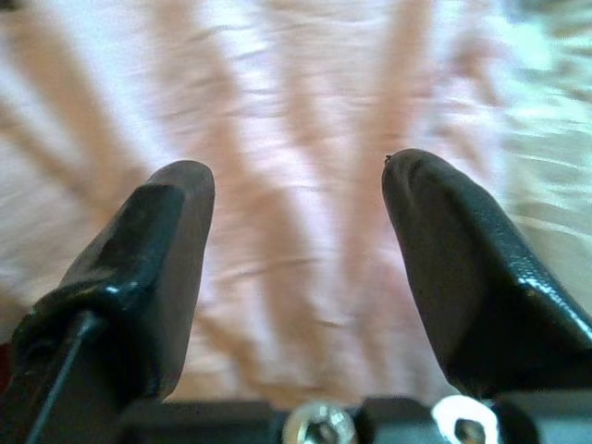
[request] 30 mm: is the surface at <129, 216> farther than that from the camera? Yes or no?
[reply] yes
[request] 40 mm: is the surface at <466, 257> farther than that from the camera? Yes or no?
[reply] yes
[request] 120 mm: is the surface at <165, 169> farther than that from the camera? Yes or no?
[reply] no
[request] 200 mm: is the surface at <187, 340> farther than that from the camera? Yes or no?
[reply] no
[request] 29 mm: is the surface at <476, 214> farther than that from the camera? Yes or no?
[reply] yes
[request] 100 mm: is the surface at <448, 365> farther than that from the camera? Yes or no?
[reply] no
